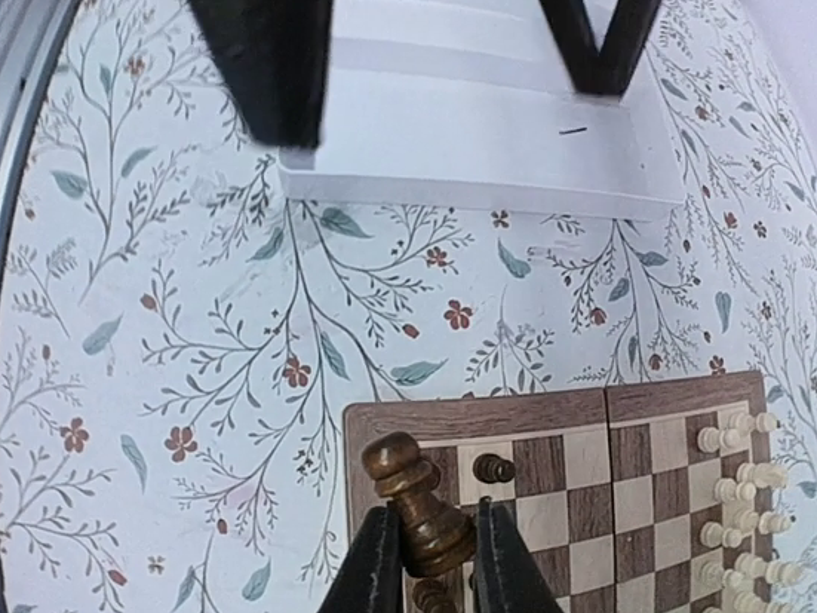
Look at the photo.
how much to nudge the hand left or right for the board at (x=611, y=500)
9.9 centimeters right

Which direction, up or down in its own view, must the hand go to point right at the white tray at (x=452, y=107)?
up

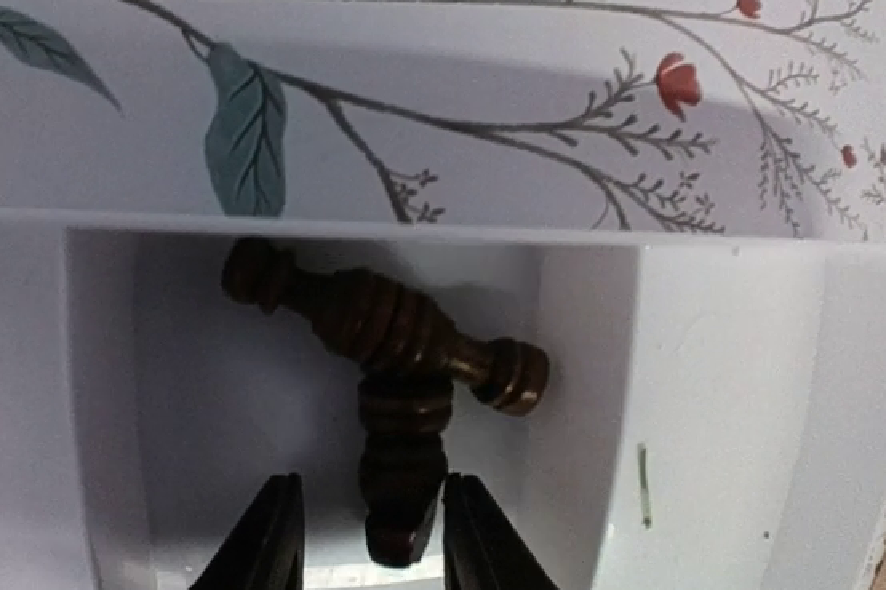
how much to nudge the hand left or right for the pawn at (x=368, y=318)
0.1 centimeters left

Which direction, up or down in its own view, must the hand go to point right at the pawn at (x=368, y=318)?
up

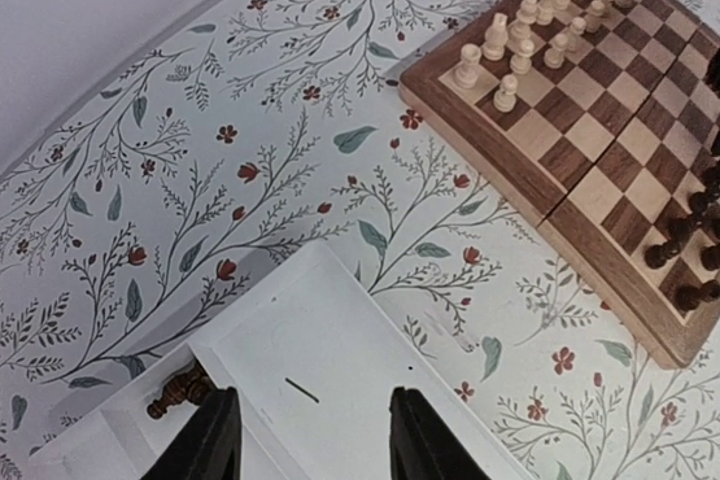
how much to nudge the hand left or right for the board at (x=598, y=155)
19.2 centimeters right

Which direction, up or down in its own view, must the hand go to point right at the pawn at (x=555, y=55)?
up

